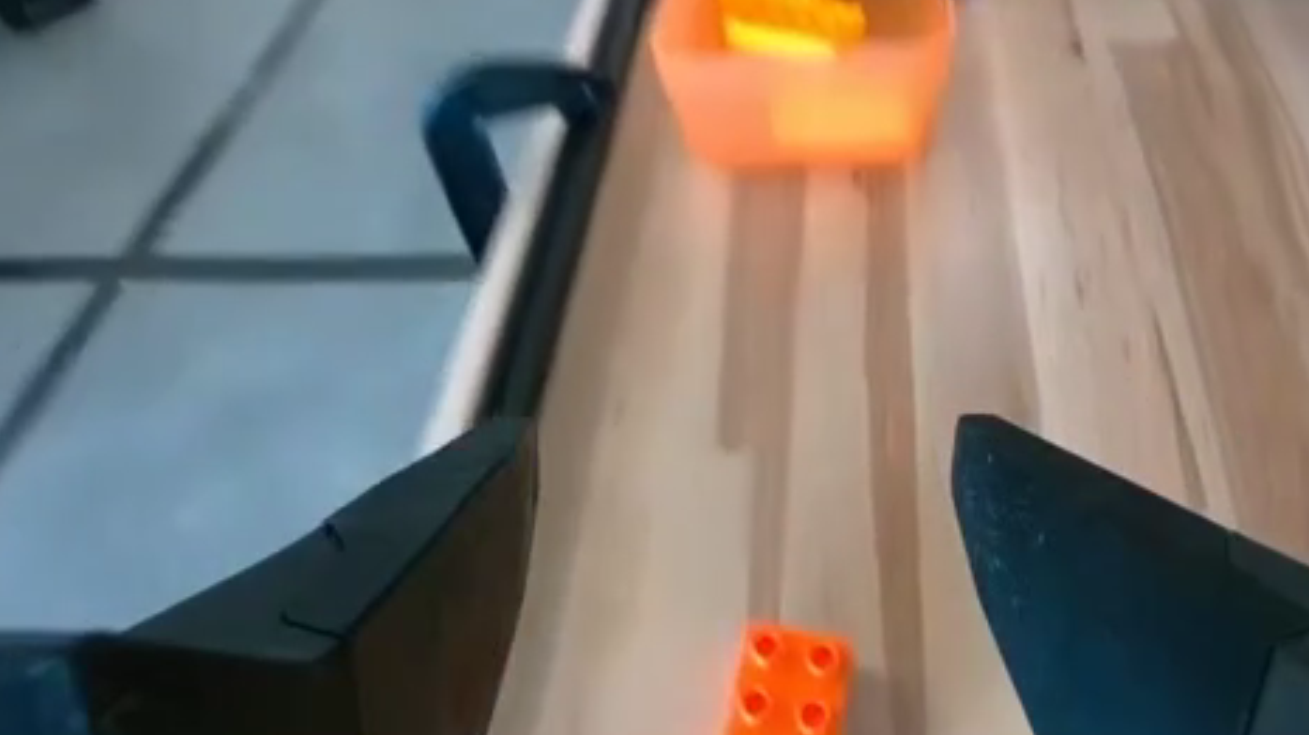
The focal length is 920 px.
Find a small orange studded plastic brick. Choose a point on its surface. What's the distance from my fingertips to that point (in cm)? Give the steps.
Where the fingertips would meet: pixel (763, 460), depth ≈ 11.0 cm
Small orange studded plastic brick: pixel (783, 708), depth ≈ 25.2 cm
Ahead = object depth − fingertip depth = 25.2 − 11.0 = 14.2 cm
Right of the fingertips ≈ 1.9 cm
Down from the fingertips ≈ 9.4 cm
Distance = √(ahead² + right² + down²) = √(14.2² + 1.9² + 9.4²) = 17.1 cm
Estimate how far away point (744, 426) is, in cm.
33.7
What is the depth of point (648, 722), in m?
0.274
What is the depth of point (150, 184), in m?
2.113
